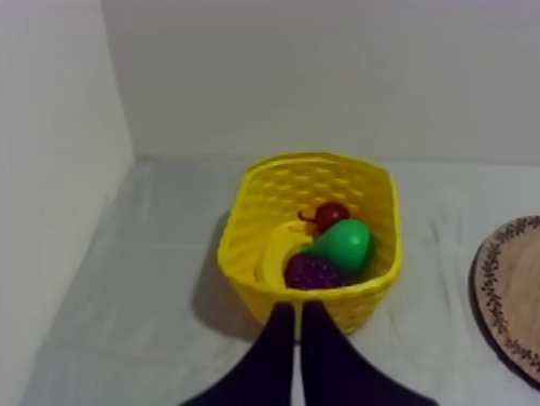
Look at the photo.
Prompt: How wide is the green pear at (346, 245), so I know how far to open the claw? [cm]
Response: 6.4 cm

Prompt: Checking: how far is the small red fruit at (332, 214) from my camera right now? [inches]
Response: 22.1 in

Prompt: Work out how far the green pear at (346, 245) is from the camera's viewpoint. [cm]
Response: 48.8 cm

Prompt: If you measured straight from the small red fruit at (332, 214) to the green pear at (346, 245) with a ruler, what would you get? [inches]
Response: 3.2 in

